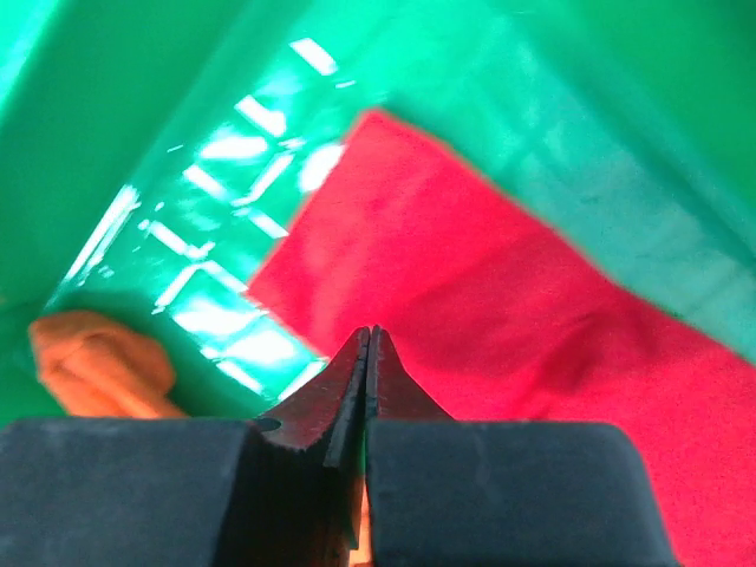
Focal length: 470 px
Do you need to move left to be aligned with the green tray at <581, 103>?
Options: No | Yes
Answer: No
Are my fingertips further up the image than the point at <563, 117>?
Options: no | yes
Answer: no
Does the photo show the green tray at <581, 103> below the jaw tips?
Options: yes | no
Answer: no
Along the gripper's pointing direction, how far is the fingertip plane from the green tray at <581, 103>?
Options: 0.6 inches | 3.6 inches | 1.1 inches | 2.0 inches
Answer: 2.0 inches
